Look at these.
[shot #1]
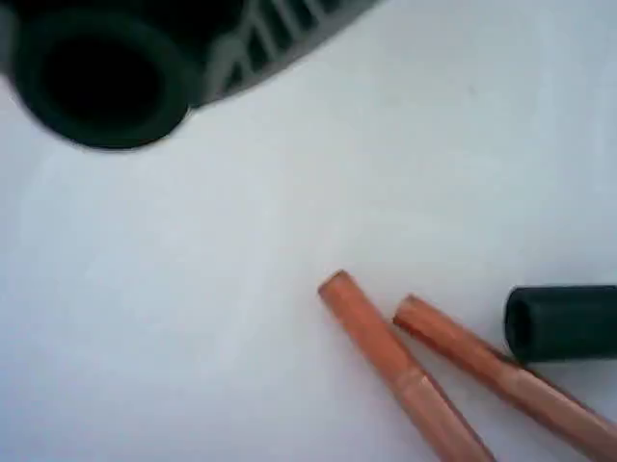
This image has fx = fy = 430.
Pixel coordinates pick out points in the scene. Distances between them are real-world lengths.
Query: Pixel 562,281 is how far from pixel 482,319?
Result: About 4.7 centimetres, straight-line.
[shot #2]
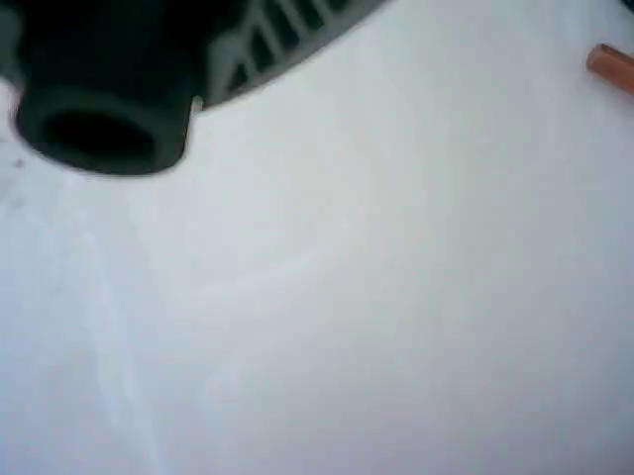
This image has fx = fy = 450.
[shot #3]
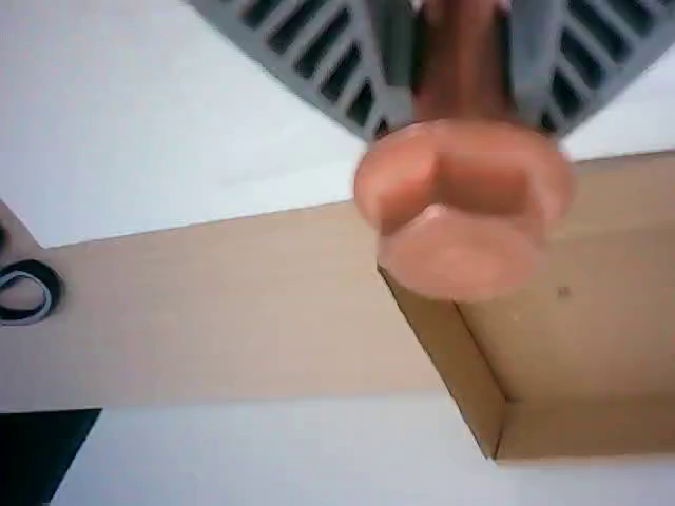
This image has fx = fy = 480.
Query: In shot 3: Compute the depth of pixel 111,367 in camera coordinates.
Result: Maybe 38.2 centimetres.
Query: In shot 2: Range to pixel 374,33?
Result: 25.6 centimetres, roughly.
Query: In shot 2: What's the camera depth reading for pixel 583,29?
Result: Close to 24.9 centimetres.
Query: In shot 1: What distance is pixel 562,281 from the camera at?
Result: Roughly 23.7 centimetres from the viewpoint.
